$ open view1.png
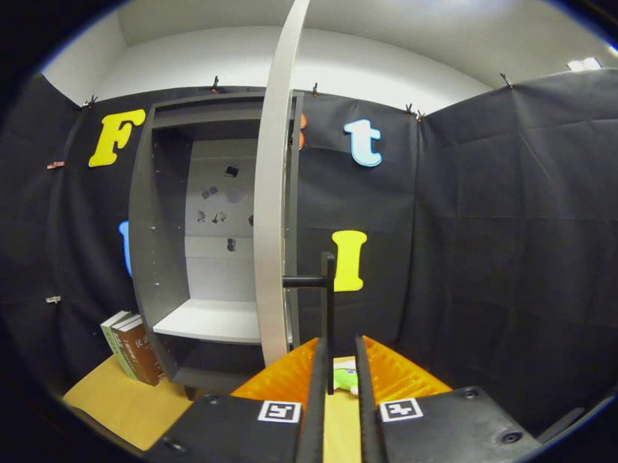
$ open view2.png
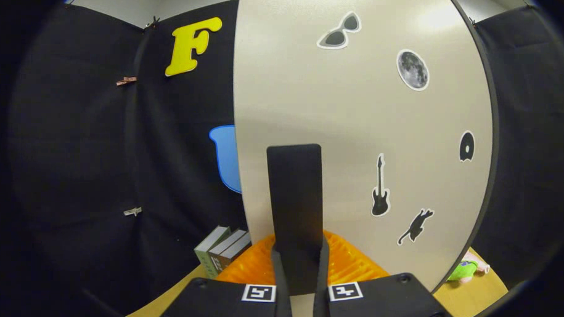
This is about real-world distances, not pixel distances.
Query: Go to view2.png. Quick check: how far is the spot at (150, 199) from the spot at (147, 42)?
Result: 97.9cm
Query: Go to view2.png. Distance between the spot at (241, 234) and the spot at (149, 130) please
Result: 68.7cm
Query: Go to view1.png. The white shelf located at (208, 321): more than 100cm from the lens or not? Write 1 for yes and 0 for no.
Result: 0
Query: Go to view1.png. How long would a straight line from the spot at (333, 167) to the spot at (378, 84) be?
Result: 70.2cm
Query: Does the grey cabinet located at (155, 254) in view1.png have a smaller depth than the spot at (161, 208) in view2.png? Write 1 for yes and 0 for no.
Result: 1
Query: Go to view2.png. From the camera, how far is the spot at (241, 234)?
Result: 52.8cm
